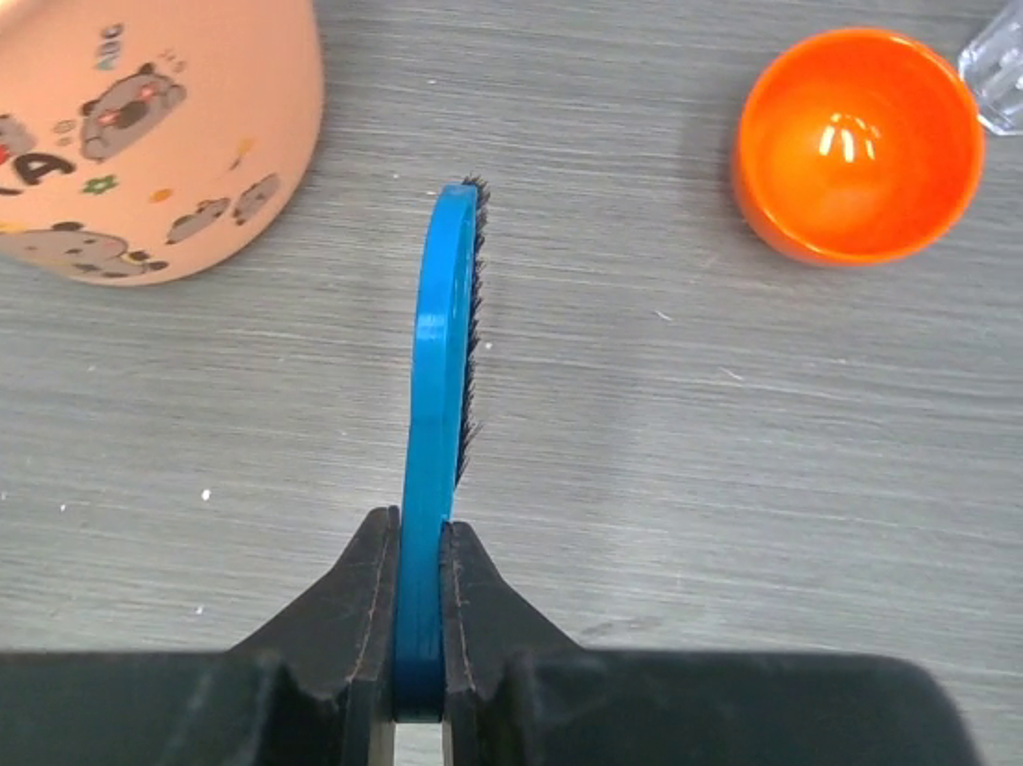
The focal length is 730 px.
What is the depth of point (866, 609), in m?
0.376
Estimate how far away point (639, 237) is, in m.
0.391
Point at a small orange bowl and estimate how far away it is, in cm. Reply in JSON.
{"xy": [859, 143], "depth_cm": 36.3}
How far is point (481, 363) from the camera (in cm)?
39.0
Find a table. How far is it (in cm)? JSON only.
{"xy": [117, 463], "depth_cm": 39.5}
